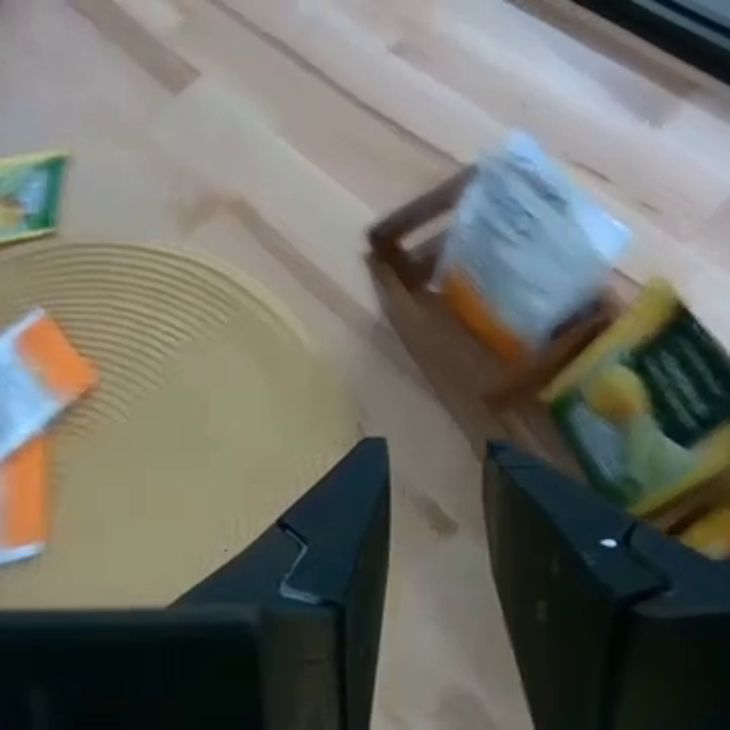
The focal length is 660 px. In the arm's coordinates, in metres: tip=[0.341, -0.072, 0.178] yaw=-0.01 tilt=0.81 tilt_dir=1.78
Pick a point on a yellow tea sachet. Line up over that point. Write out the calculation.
Yellow tea sachet: at (662, 414)
Going straight down, the gripper lands at: (508, 585)
Gap right in the picture ~ 0.062 m
Gap up in the picture ~ 0.054 m
Picture right, in the arm's axes = (cos(yaw), sin(yaw)) = (cos(-0.01), sin(-0.01)) = (1.000, -0.010)
Picture up, in the arm's axes = (-sin(yaw), cos(yaw)) = (0.010, 1.000)
Move = gap right * picture right + gap up * picture up = 0.062 * (1.000, -0.010) + 0.054 * (0.010, 1.000) = (0.063, 0.053) m
Goal = tip + move = (0.341, -0.072) + (0.063, 0.053) = (0.404, -0.019) m
Distance to move = sqrt(0.063**2 + 0.053**2) = 0.082 m
Lined up already (within 0.02 m)? 0.082 >= 0.02, so no
